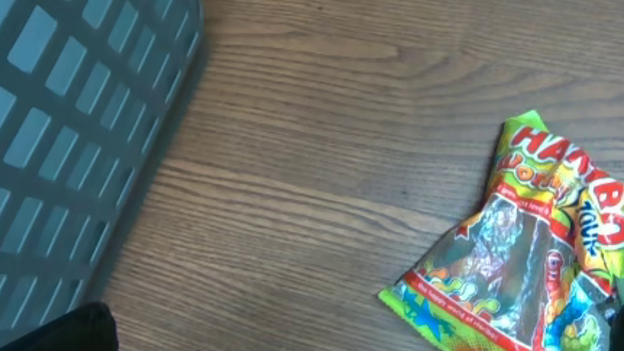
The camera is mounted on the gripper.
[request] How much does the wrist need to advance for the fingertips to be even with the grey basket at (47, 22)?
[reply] 13.3 cm
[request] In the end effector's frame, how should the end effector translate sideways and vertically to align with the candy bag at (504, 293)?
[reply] 8.4 cm right and 11.1 cm down
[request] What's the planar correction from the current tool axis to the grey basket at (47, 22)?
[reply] 13.2 cm left and 3.9 cm up
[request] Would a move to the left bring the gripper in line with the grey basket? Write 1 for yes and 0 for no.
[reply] 1
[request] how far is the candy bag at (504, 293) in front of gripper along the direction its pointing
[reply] 13.7 cm
